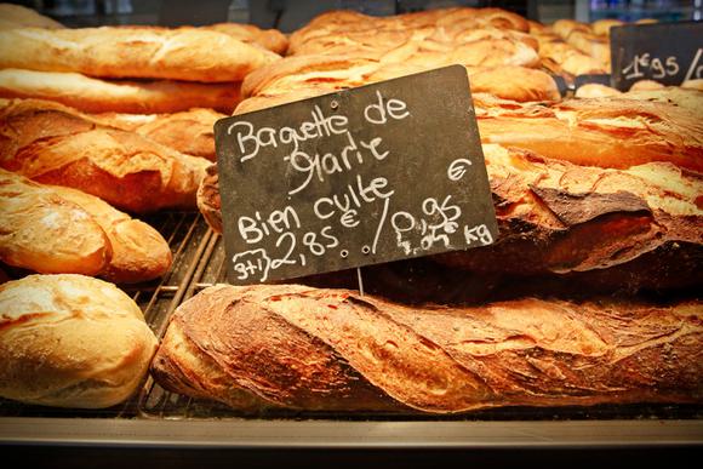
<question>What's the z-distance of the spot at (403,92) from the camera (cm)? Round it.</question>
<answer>74 centimetres.</answer>
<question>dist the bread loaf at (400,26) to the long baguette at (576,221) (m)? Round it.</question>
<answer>0.53 metres.</answer>
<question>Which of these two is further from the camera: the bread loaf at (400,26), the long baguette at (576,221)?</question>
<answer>The bread loaf.</answer>
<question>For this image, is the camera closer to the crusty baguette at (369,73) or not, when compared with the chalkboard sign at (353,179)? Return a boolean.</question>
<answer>False</answer>
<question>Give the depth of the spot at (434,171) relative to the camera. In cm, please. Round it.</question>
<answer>74 centimetres.</answer>
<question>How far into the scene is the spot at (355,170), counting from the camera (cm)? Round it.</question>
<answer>74 centimetres.</answer>
